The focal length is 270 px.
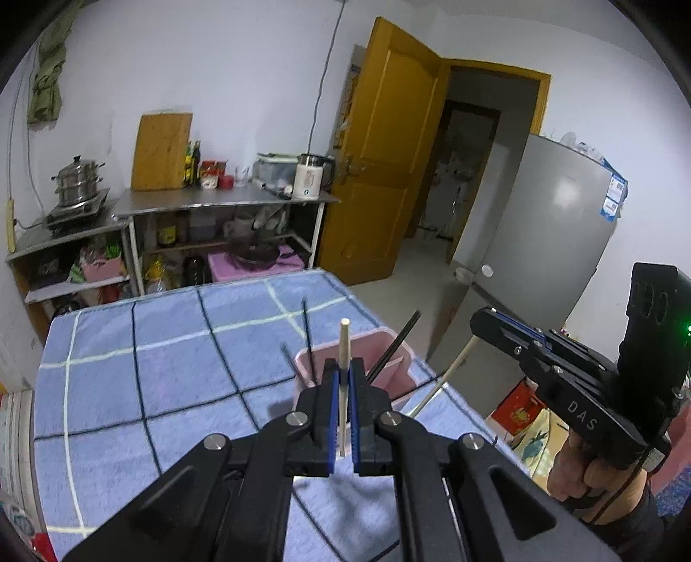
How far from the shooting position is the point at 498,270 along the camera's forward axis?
3.413 ft

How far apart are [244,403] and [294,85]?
5.685ft

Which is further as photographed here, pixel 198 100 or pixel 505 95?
pixel 505 95

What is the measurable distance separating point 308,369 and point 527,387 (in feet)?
4.221

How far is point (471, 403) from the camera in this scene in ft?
4.134

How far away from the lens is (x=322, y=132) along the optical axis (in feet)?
5.163

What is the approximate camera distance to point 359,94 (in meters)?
1.179

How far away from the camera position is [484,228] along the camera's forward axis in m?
2.609

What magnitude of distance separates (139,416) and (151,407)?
0.026 m

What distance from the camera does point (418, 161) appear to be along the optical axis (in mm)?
1743

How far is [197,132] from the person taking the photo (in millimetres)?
1125

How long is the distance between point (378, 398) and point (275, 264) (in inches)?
57.04

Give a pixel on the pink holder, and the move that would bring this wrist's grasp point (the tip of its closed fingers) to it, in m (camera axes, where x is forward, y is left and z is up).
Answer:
[399, 371], offset (0.234, -0.082, -0.071)

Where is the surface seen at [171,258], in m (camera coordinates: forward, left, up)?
(1.371, 1.039, 0.234)

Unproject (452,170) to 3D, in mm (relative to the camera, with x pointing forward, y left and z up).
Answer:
(3378, -1643, 1872)

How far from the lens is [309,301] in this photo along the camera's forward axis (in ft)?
2.026

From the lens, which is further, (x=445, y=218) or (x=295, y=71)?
(x=445, y=218)

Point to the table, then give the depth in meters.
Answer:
[172,381], 0.356 meters

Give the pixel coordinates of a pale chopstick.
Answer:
(344,346)
